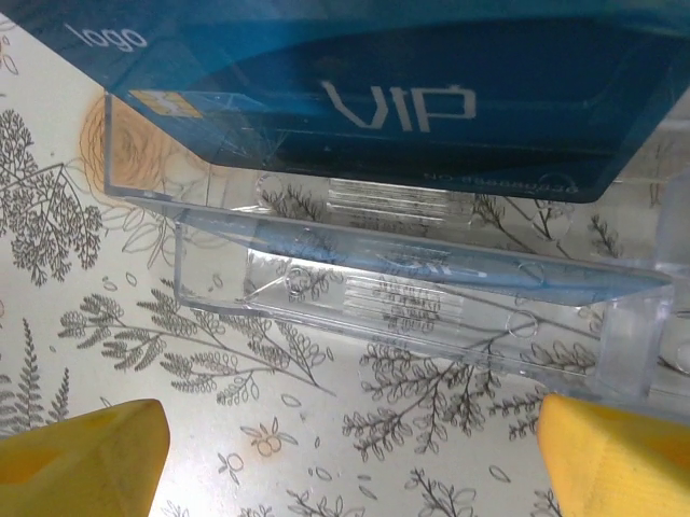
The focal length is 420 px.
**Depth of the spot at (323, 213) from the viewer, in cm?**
12.2

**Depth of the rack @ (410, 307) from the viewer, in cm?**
11.4

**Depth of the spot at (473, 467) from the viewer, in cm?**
11.1

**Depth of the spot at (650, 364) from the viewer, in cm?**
9.7

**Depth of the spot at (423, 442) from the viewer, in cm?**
11.5

